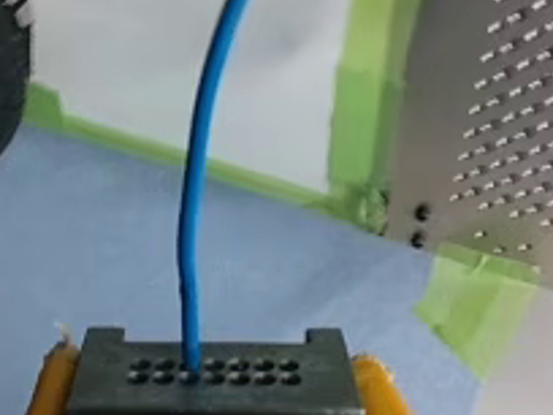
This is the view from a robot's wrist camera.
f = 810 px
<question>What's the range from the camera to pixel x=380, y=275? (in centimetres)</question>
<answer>78.2 centimetres</answer>
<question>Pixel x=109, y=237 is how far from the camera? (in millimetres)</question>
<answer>810 millimetres</answer>
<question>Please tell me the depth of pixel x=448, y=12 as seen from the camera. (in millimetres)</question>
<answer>478 millimetres</answer>
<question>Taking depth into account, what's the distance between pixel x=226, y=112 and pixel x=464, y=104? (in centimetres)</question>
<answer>17.7 centimetres</answer>
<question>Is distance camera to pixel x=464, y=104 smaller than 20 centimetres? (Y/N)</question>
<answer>N</answer>
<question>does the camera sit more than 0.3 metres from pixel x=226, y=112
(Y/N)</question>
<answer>Y</answer>
